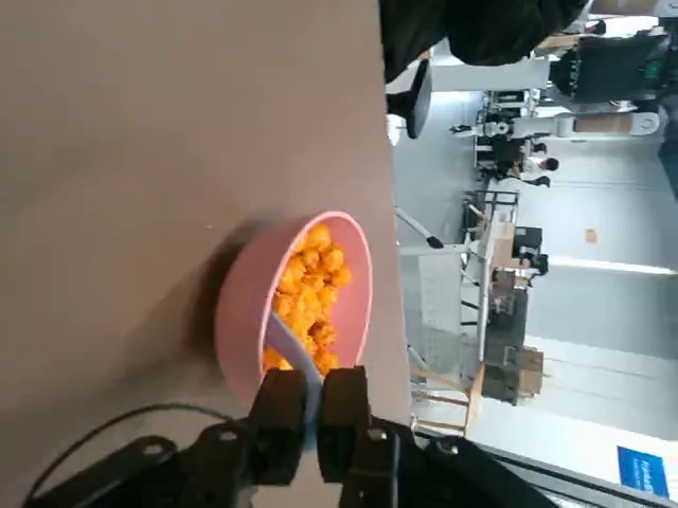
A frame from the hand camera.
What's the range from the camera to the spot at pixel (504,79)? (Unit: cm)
In this image, the depth of the spot at pixel (504,79) is roughly 181.4 cm.
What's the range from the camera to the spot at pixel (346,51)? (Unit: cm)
In this image, the depth of the spot at pixel (346,51) is roughly 35.7 cm.
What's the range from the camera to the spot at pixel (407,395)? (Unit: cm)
In this image, the depth of the spot at pixel (407,395) is roughly 72.7 cm.
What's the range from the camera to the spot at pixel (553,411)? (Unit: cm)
In this image, the depth of the spot at pixel (553,411) is roughly 442.1 cm.
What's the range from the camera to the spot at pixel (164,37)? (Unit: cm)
In this image, the depth of the spot at pixel (164,37) is roughly 18.8 cm.
